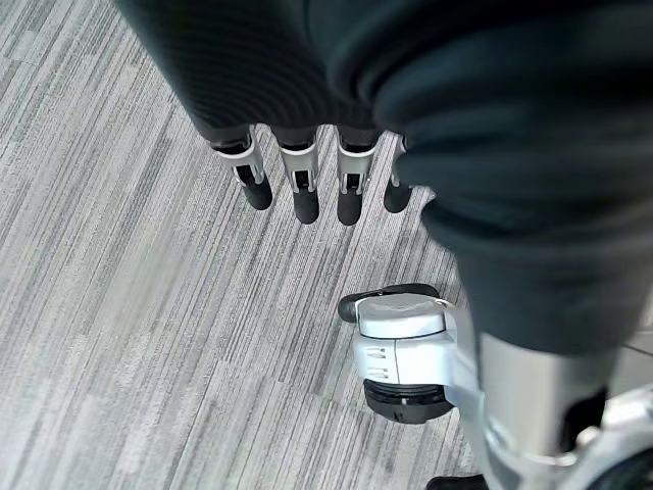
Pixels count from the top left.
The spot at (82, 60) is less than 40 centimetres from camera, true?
No.
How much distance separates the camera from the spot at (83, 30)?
65.6 centimetres.
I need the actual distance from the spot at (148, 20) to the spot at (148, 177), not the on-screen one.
65.3 centimetres.
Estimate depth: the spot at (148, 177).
61.1 centimetres.
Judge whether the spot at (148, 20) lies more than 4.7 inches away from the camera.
No.
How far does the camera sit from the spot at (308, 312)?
57.1 centimetres.
